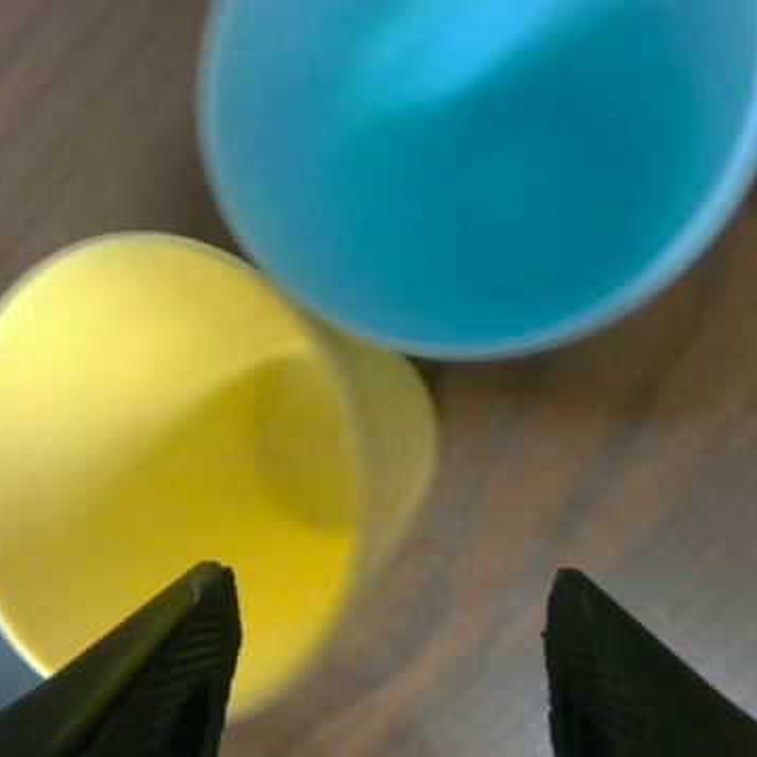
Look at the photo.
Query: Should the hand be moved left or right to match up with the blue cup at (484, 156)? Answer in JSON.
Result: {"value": "right"}
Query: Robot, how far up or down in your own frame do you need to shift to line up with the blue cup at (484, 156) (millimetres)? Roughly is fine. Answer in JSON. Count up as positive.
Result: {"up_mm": 50}
